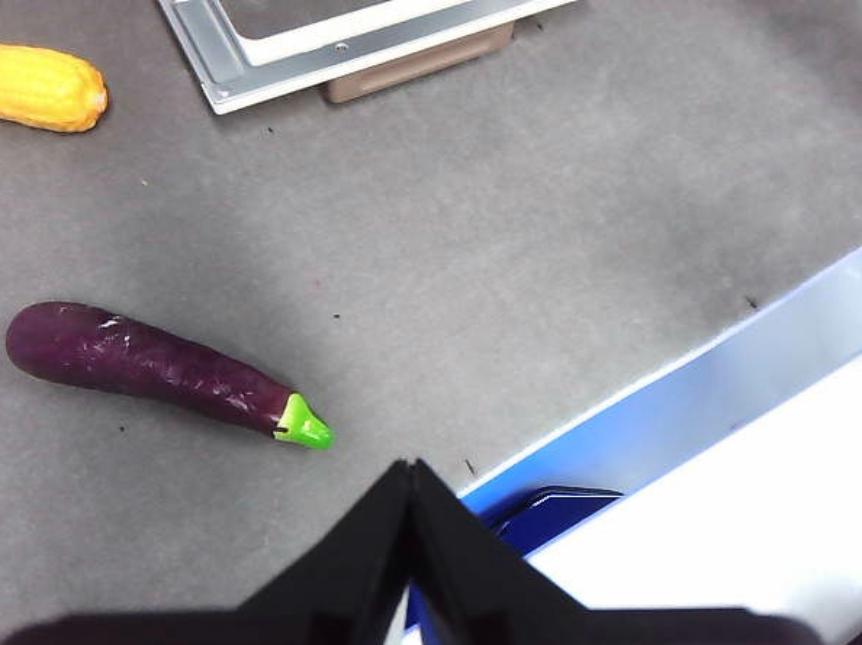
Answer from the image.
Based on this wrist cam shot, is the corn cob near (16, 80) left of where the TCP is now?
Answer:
yes
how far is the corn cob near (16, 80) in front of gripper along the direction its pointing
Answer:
0.296 m
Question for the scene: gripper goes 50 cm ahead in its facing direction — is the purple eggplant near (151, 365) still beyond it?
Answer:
no
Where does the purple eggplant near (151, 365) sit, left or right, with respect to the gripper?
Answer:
left
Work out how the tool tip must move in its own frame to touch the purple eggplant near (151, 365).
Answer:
left: 0.125 m, then down: 0.049 m, then forward: 0.192 m
